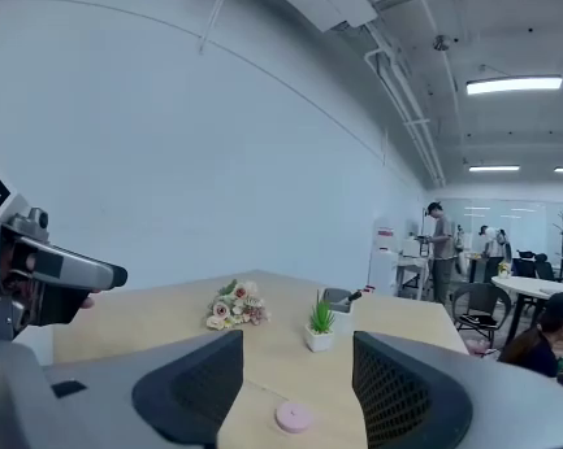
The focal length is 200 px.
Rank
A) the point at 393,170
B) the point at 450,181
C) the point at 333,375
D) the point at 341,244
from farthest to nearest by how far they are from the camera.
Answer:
the point at 450,181 > the point at 393,170 > the point at 341,244 > the point at 333,375

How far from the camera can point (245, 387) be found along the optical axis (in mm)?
259

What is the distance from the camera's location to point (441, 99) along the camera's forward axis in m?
2.696

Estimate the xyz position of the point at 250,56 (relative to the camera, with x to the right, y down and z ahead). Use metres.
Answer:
(-0.241, -1.208, 1.173)

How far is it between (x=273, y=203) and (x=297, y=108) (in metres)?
0.844

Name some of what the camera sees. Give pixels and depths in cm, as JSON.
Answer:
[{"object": "tape measure", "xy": [294, 418], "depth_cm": 20.0}]

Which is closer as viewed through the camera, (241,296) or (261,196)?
(241,296)

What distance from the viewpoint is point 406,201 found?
11.893 ft

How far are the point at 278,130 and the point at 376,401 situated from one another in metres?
1.525

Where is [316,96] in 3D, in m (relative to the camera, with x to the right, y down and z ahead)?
(0.314, -1.215, 1.664)

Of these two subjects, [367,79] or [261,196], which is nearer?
[261,196]

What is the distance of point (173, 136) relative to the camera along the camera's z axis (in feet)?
2.976

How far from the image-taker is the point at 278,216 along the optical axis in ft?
4.530

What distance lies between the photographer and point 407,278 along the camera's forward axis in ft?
10.419

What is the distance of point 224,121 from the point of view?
1.092 meters

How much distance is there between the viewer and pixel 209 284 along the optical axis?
814 mm

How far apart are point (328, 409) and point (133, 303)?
0.614 m

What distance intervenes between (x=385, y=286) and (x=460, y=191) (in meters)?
3.708
